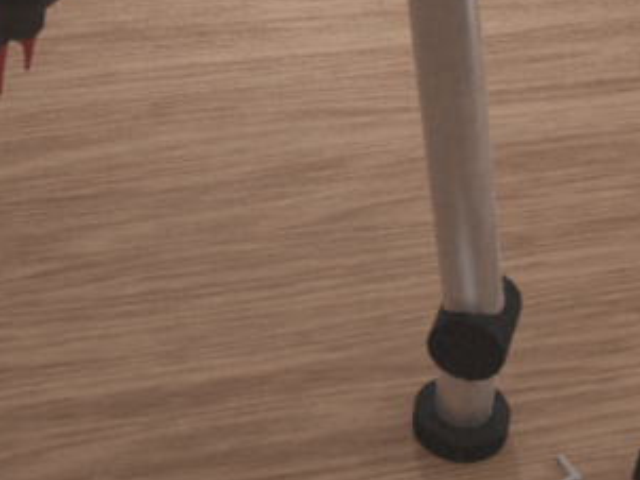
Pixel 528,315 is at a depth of 1.43 meters.
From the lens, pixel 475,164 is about 1.05 meters away.
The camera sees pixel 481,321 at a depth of 1.14 meters.
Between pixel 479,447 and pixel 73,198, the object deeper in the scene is pixel 73,198.
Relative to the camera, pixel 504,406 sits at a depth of 1.27 meters.
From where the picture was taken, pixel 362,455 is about 1.26 meters away.
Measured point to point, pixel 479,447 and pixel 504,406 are 0.06 meters apart.
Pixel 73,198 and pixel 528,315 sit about 0.61 meters from each other.
